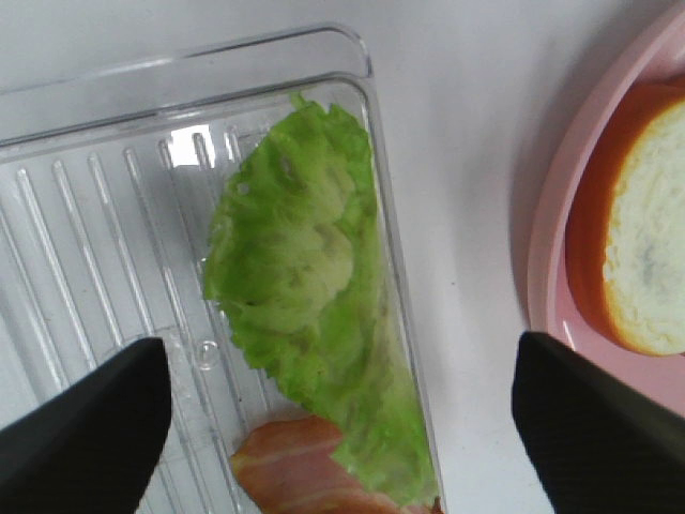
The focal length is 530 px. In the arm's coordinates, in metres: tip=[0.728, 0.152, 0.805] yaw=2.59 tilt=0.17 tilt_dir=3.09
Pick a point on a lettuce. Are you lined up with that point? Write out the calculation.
Lettuce: at (295, 277)
Where the gripper would land: (312, 280)
Gap right in the image ≈ -0.006 m
Gap up in the image ≈ 0.001 m
Image right, in the arm's axes = (cos(yaw), sin(yaw)) = (cos(2.59), sin(2.59)) = (-0.852, 0.524)
Image up, in the arm's axes = (-sin(yaw), cos(yaw)) = (-0.524, -0.852)
Move = gap right × image right + gap up × image up = -0.006 × (-0.852, 0.524) + 0.001 × (-0.524, -0.852) = (0.005, -0.004) m
Target = tip + move = (0.728, 0.152) + (0.005, -0.004) = (0.733, 0.148) m
Distance to move = √(0.005² + (-0.004)²) = 0.006 m
Lined up (within 0.02 m)? 0.006 < 0.02, so yes
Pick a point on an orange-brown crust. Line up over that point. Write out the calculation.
Orange-brown crust: at (645, 101)
Where the gripper would land: (312, 280)
Gap right in the image ≈ 0.106 m
Gap up in the image ≈ 0.061 m
Image right, in the arm's axes = (cos(yaw), sin(yaw)) = (cos(2.59), sin(2.59)) = (-0.852, 0.524)
Image up, in the arm's axes = (-sin(yaw), cos(yaw)) = (-0.524, -0.852)
Move = gap right × image right + gap up × image up = 0.106 × (-0.852, 0.524) + 0.061 × (-0.524, -0.852) = (-0.122, 0.004) m
Target = tip + move = (0.728, 0.152) + (-0.122, 0.004) = (0.606, 0.156) m
Distance to move = √((-0.122)² + 0.004²) = 0.122 m
Already lined up (within 0.02 m)? 0.122 ≥ 0.02, so no
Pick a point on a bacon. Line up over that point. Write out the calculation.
Bacon: at (284, 466)
Where the gripper would land: (312, 280)
Gap right in the image ≈ -0.009 m
Gap up in the image ≈ -0.075 m
Image right, in the arm's axes = (cos(yaw), sin(yaw)) = (cos(2.59), sin(2.59)) = (-0.852, 0.524)
Image up, in the arm's axes = (-sin(yaw), cos(yaw)) = (-0.524, -0.852)
Move = gap right × image right + gap up × image up = -0.009 × (-0.852, 0.524) + (-0.075) × (-0.524, -0.852) = (0.047, 0.059) m
Target = tip + move = (0.728, 0.152) + (0.047, 0.059) = (0.775, 0.211) m
Distance to move = √(0.047² + 0.059²) = 0.075 m
Already lined up (within 0.02 m)? 0.075 ≥ 0.02, so no
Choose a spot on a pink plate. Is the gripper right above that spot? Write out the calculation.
Pink plate: at (655, 58)
Where the gripper would land: (312, 280)
Gap right in the image ≈ 0.110 m
Gap up in the image ≈ 0.073 m
Image right, in the arm's axes = (cos(yaw), sin(yaw)) = (cos(2.59), sin(2.59)) = (-0.852, 0.524)
Image up, in the arm's axes = (-sin(yaw), cos(yaw)) = (-0.524, -0.852)
Move = gap right × image right + gap up × image up = 0.110 × (-0.852, 0.524) + 0.073 × (-0.524, -0.852) = (-0.132, -0.005) m
Target = tip + move = (0.728, 0.152) + (-0.132, -0.005) = (0.596, 0.147) m
Distance to move = √((-0.132)² + (-0.005)²) = 0.132 m
Lined up (within 0.02 m)? 0.132 ≥ 0.02, so no
